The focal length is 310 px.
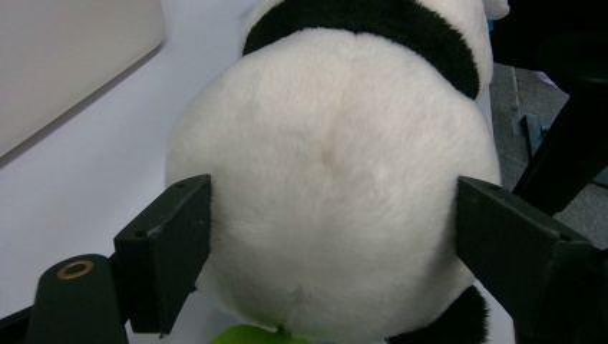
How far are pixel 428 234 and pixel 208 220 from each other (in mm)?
62

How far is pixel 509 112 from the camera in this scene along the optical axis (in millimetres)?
1338

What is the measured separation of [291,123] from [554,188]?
0.500m

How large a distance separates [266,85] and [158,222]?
0.047 metres

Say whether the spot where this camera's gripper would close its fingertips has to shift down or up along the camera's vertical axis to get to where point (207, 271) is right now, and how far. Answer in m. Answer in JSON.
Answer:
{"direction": "down", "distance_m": 0.024}

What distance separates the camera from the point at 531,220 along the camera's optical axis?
0.063 metres

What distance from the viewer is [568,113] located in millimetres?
371

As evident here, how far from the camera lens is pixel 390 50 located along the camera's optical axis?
93mm

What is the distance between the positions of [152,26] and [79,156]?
0.133m

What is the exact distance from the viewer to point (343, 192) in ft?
0.272

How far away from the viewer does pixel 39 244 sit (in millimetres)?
177

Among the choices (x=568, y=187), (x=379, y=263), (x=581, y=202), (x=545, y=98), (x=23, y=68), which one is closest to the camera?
(x=379, y=263)

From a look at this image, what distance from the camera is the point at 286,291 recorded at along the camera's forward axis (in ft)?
0.298

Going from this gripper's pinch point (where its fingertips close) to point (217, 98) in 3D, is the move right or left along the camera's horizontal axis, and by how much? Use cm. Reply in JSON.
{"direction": "left", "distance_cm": 3.6}

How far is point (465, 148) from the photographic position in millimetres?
90

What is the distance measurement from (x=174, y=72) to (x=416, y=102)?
25.1cm

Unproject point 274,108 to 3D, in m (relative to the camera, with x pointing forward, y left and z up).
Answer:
(0.087, 0.008, 0.018)

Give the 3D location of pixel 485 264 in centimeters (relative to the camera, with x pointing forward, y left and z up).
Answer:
(7.6, -4.5, -2.3)

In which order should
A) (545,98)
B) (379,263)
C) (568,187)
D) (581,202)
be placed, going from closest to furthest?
1. (379,263)
2. (568,187)
3. (581,202)
4. (545,98)

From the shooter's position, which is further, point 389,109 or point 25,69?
point 25,69

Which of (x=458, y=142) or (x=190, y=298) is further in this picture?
(x=190, y=298)

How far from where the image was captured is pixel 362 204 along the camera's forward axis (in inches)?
3.24

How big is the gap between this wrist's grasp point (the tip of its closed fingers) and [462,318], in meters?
0.123

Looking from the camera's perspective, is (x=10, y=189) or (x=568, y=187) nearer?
(x=10, y=189)

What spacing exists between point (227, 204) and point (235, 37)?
0.276 metres

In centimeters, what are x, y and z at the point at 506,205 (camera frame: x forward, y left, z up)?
(6.9, -4.6, -0.8)

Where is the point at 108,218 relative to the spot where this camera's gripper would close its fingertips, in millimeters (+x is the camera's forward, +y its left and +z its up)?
(77, 130, -21)
